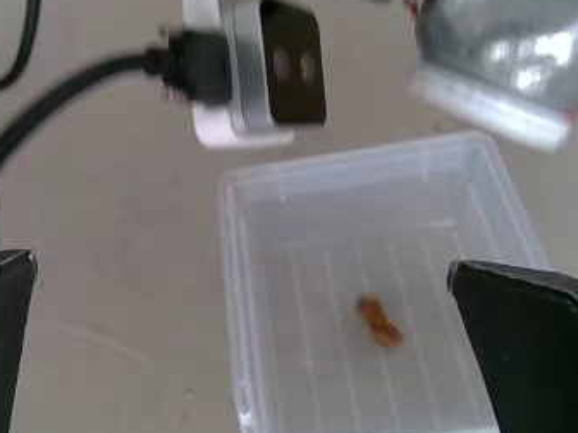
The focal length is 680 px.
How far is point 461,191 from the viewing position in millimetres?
283

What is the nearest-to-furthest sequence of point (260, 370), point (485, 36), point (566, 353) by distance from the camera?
1. point (566, 353)
2. point (485, 36)
3. point (260, 370)

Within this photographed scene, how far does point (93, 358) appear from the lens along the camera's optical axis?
0.260m

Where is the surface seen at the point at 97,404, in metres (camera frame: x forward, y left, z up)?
(0.248, 0.071, -0.071)

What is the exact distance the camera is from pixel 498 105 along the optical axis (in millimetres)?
165

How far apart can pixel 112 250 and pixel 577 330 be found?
23.3 centimetres

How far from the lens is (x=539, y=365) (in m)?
0.086

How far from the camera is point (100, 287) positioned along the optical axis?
27.7 centimetres

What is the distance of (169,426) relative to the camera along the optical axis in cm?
24.3

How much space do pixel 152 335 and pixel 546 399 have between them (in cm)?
20.1

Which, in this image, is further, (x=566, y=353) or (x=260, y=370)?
(x=260, y=370)

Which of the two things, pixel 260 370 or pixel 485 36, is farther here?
pixel 260 370

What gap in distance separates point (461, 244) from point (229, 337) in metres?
0.103

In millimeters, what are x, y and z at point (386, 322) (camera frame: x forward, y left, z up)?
(267, -36, -40)

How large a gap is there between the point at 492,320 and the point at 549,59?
0.266 feet

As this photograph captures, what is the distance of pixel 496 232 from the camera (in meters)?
0.278

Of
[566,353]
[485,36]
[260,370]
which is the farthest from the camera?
[260,370]

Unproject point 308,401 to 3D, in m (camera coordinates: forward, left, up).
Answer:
(0.247, -0.007, -0.066)

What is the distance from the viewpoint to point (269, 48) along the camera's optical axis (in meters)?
0.175

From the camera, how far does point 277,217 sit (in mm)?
279

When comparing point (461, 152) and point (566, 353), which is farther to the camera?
point (461, 152)

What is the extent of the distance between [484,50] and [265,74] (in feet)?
0.168

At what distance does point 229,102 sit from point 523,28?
0.070m
